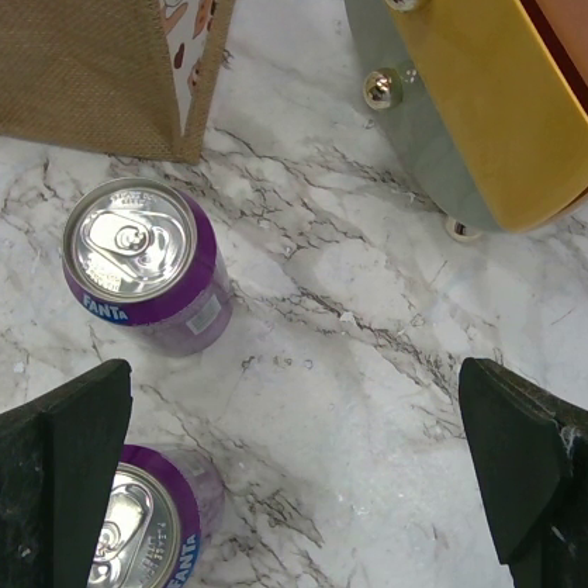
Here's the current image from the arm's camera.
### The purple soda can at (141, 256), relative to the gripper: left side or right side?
left

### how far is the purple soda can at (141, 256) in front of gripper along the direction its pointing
7.5cm

